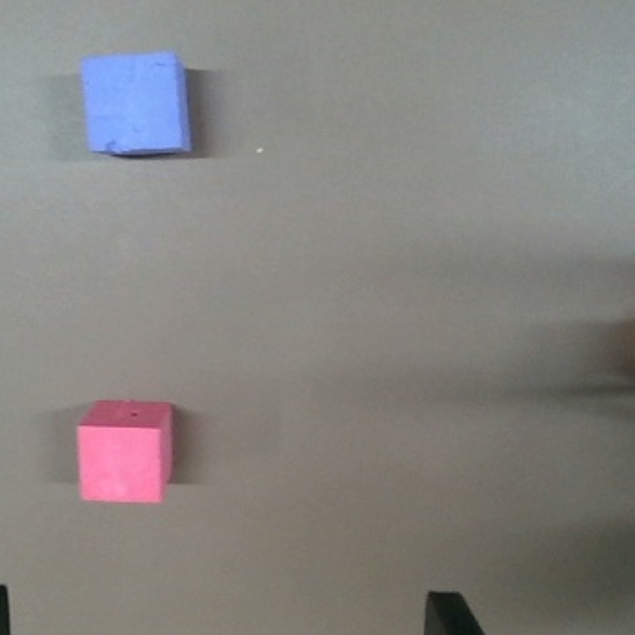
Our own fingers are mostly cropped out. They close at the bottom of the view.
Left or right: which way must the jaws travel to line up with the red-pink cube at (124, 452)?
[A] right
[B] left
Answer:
B
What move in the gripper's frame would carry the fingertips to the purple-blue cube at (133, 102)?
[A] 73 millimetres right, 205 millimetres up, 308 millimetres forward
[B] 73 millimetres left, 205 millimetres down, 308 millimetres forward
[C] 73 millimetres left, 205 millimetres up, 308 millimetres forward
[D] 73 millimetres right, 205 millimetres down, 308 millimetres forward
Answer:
C
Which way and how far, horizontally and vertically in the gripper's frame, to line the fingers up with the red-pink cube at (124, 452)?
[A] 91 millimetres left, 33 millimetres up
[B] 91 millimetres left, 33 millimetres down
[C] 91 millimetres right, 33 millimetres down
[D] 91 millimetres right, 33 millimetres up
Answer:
B
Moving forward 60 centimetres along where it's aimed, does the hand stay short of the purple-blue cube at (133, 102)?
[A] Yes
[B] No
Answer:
B
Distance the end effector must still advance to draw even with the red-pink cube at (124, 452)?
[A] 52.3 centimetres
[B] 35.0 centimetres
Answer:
B
